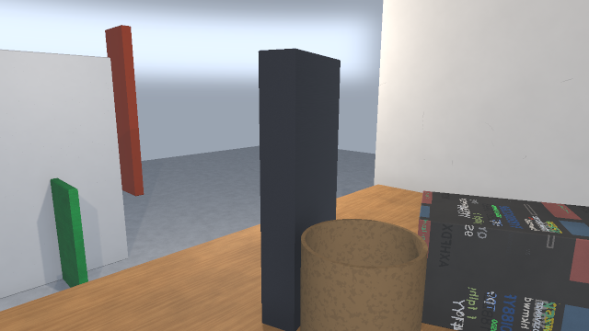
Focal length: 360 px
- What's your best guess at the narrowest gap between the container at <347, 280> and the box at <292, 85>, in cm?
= 1.0
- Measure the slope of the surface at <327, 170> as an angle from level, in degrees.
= 90
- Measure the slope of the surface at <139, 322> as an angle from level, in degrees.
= 0
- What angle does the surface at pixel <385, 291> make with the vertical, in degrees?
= 0
